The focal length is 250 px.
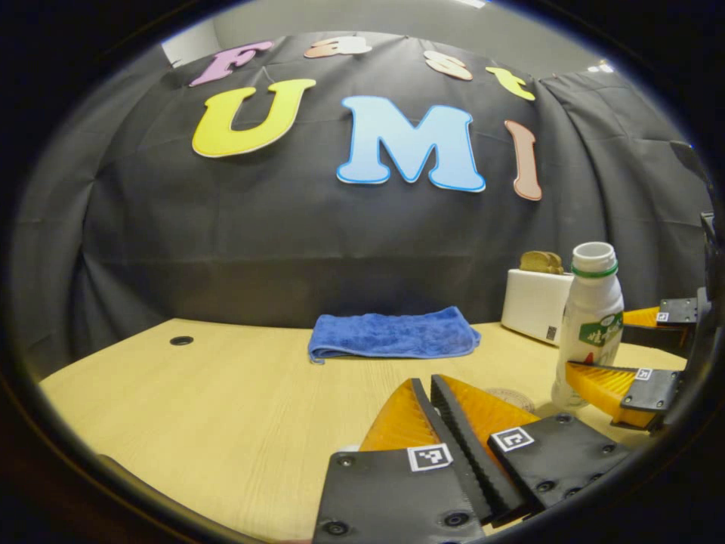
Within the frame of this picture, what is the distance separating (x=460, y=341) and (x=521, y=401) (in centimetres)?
22.0

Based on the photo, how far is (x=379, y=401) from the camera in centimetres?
27.8

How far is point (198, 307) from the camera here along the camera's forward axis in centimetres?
54.1

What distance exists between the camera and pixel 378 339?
451 mm

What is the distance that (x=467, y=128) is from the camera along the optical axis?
0.540 metres

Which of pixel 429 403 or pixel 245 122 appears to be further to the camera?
pixel 245 122

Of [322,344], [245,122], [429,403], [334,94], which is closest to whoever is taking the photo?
[429,403]

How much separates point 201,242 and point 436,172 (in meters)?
0.632

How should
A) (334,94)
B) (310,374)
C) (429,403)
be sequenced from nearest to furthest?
(429,403) → (310,374) → (334,94)

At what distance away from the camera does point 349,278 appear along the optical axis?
1.847ft

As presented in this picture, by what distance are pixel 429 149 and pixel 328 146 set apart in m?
0.261

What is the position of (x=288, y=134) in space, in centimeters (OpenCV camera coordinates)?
(-19.3, -40.6, 50.8)

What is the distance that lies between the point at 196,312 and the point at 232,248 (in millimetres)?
242

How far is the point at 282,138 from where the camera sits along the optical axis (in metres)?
0.506

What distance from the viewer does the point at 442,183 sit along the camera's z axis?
0.547 m

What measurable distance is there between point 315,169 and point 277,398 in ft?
1.772

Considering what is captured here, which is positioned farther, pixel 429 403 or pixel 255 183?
pixel 255 183

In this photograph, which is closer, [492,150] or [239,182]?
[239,182]

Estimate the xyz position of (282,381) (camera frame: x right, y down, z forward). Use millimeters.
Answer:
(-126, 192, 322)

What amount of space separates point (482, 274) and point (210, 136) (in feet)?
2.856

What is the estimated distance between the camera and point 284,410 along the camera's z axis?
0.805ft

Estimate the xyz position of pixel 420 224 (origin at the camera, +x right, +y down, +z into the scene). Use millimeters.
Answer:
(140, -133, 559)

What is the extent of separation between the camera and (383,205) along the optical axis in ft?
1.793
